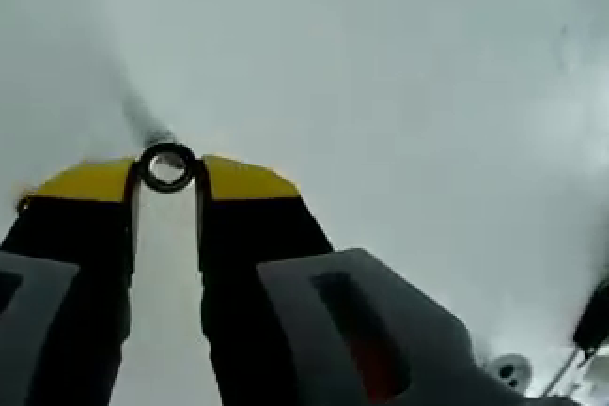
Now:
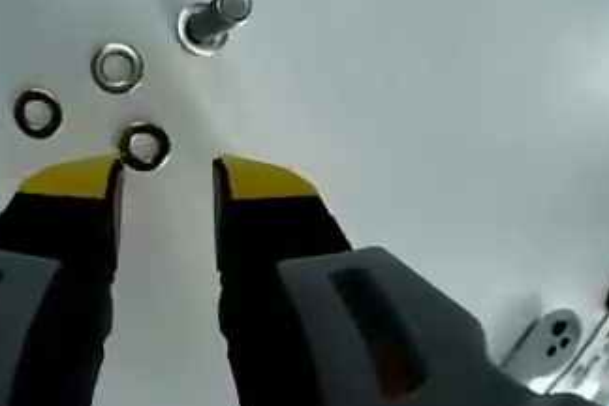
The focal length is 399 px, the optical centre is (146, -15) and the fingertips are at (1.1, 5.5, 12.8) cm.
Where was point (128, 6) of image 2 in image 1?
[107, 125]
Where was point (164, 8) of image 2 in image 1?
[136, 129]
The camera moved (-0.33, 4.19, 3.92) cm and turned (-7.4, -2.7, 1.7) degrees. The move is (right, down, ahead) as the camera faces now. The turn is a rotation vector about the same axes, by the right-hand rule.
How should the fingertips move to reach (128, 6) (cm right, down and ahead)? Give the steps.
Same point in image 1: (107, 125)
Lens distortion: too large to triangulate
Depth: about 15.4 cm
Right of the camera = (x - centre x) * depth / focal length = (128 - 146) * 15.4 / 399 = -0.7 cm
Down from the camera = (y - centre y) * depth / focal length = (6 - (-15)) * 15.4 / 399 = 0.8 cm
Offset = (right, down, depth) - fingertips = (-0.7, 0.8, 15.4) - (1.1, 5.5, 12.8) = (-1.8, -4.7, 2.6) cm
If I closed now, would that point be between the fingertips? no
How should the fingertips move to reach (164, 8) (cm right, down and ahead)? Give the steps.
Same point in image 1: (136, 129)
Lens distortion: too large to triangulate
Depth: about 15.4 cm
Right of the camera = (x - centre x) * depth / focal length = (164 - 146) * 15.4 / 399 = 0.7 cm
Down from the camera = (y - centre y) * depth / focal length = (8 - (-15)) * 15.4 / 399 = 0.9 cm
Offset = (right, down, depth) - fingertips = (0.7, 0.9, 15.4) - (1.1, 5.5, 12.8) = (-0.4, -4.6, 2.6) cm
If I closed now, would that point be between the fingertips? no
